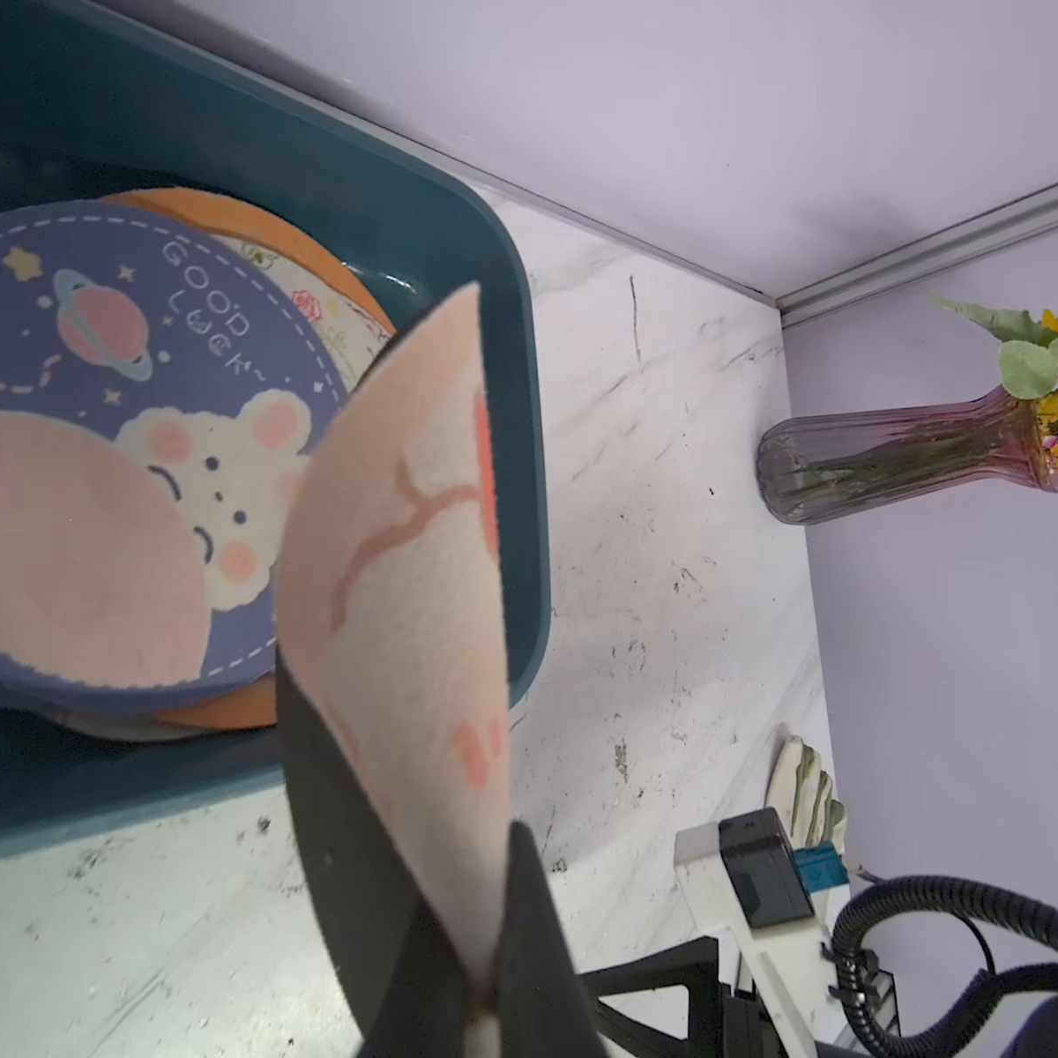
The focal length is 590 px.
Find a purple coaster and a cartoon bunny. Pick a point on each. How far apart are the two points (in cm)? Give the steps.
Purple coaster: at (94, 387), depth ≈ 21.3 cm
Cartoon bunny: at (230, 465), depth ≈ 23.9 cm
Offset across the image ≈ 4.4 cm
Depth offset = 23.9 - 21.3 = 2.6 cm
Total distance = √(offset across the image² + depth offset²) = √(4.4² + 2.6²) = 5.1 cm
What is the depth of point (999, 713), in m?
0.563
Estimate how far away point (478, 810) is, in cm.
7.3
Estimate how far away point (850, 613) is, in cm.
64.7
